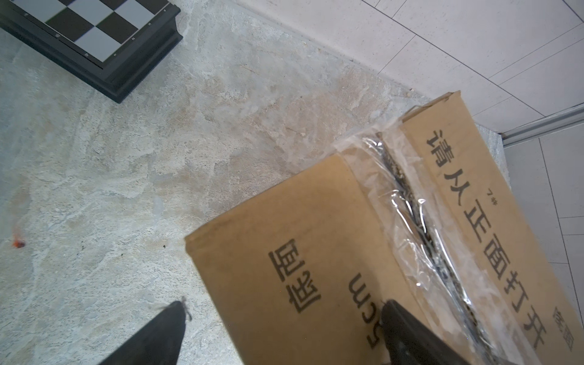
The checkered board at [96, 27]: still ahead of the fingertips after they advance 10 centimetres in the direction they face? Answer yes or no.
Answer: Yes
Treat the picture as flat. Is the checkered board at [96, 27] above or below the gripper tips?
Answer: Above
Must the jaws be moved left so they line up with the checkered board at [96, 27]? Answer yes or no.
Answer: Yes
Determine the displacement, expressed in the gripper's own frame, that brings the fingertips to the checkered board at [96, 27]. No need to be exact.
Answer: Left: 19 centimetres; up: 14 centimetres; forward: 20 centimetres
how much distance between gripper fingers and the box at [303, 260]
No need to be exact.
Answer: 3 centimetres
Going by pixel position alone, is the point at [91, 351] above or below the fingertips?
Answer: Below
